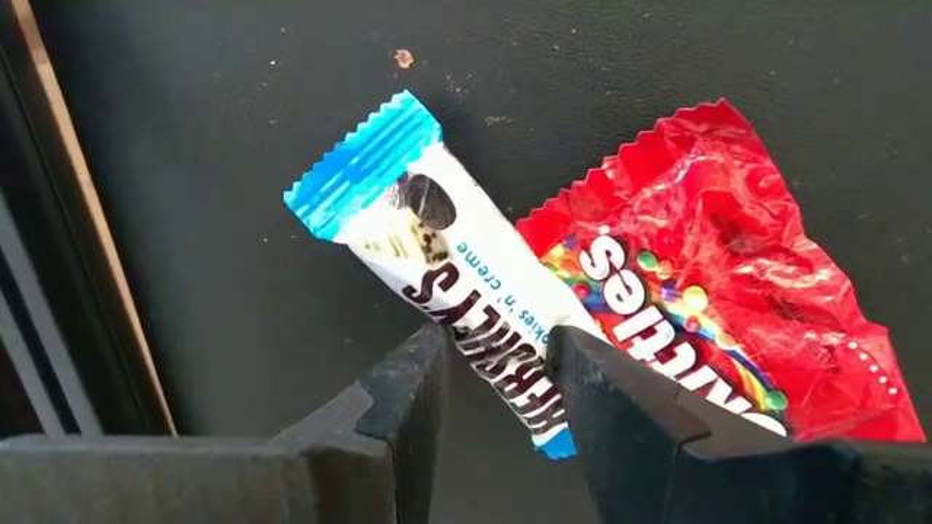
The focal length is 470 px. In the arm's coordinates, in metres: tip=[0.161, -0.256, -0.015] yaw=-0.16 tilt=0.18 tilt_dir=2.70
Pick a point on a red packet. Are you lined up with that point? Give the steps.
Red packet: pixel (699, 277)
Where the gripper would land: (512, 348)
Error right in the picture ~ 0.037 m
Error up in the picture ~ 0.021 m
Picture right, in the arm's axes = (cos(yaw), sin(yaw)) = (cos(-0.16), sin(-0.16)) = (0.987, -0.159)
Picture up, in the arm's axes = (-sin(yaw), cos(yaw)) = (0.159, 0.987)
Move = error right * picture right + error up * picture up = 0.037 * (0.987, -0.159) + 0.021 * (0.159, 0.987) = (0.040, 0.015) m
Target = tip + move = (0.161, -0.256) + (0.040, 0.015) = (0.201, -0.241) m
Length of the move = sqrt(0.040**2 + 0.015**2) = 0.043 m
Lined up (within 0.02 m)? 0.043 >= 0.02, so no
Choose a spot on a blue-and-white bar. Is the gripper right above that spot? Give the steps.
Blue-and-white bar: pixel (436, 277)
Where the gripper would land: (512, 348)
Error right in the picture ~ -0.015 m
Error up in the picture ~ 0.020 m
Picture right, in the arm's axes = (cos(yaw), sin(yaw)) = (cos(-0.16), sin(-0.16)) = (0.987, -0.159)
Picture up, in the arm's axes = (-sin(yaw), cos(yaw)) = (0.159, 0.987)
Move = error right * picture right + error up * picture up = -0.015 * (0.987, -0.159) + 0.020 * (0.159, 0.987) = (-0.012, 0.022) m
Target = tip + move = (0.161, -0.256) + (-0.012, 0.022) = (0.149, -0.234) m
Length of the move = sqrt((-0.012)**2 + 0.022**2) = 0.025 m
Lined up (within 0.02 m)? 0.025 >= 0.02, so no
